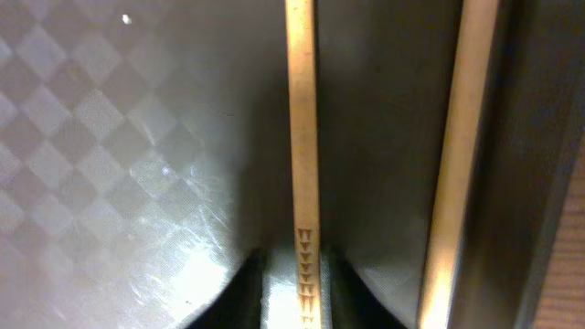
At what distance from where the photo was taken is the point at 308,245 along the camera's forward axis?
0.306 feet

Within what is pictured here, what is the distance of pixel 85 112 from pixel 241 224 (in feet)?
0.201

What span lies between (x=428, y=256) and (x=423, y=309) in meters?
0.018

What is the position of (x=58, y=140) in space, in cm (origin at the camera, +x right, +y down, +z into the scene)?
(-7.6, -0.7, 9.6)

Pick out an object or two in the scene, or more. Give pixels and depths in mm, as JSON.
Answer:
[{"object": "brown tray", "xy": [110, 137], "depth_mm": 95}]

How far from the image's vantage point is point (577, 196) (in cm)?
9.1

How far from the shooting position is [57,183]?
3.89 inches

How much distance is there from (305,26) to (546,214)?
90 mm

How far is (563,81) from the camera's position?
3.21 inches

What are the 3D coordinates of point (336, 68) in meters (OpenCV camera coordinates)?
(0.014, -0.027, 0.086)

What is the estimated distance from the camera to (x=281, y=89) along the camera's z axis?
0.291ft

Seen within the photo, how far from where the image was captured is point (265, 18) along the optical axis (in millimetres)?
86

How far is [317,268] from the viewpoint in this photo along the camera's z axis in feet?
0.308

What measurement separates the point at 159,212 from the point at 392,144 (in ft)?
0.256

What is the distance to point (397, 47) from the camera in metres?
0.084
